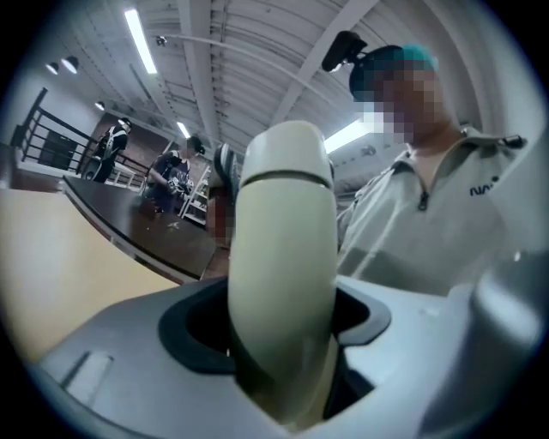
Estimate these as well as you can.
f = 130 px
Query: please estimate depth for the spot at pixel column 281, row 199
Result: It's about 61 millimetres away.
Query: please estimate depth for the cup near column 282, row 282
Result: It's about 59 millimetres away.
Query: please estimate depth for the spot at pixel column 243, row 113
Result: It's about 2106 millimetres away.
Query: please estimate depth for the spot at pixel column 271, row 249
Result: It's about 60 millimetres away.
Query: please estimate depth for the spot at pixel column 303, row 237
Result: It's about 61 millimetres away.
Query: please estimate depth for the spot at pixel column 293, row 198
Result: It's about 61 millimetres away.
